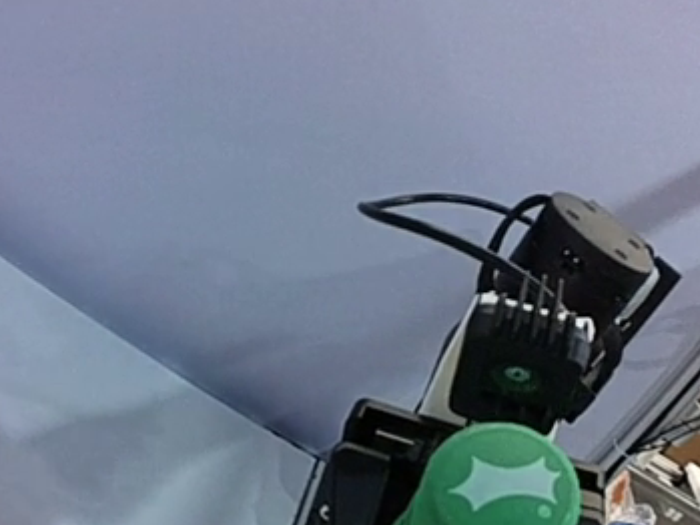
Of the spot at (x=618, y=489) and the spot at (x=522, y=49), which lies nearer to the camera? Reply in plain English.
Depth-wise, of the spot at (x=618, y=489) and the spot at (x=522, y=49), the nearer is the spot at (x=522, y=49).
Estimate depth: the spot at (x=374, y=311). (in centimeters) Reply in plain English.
The scene depth at the spot at (x=374, y=311) is 79.8 centimeters.
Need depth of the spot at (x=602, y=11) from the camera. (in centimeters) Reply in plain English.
Relative to the camera, the spot at (x=602, y=11) sits at a depth of 64.8 centimeters.
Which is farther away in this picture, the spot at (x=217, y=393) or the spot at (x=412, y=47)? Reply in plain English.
Of the two, the spot at (x=217, y=393) and the spot at (x=412, y=47), the farther is the spot at (x=217, y=393).
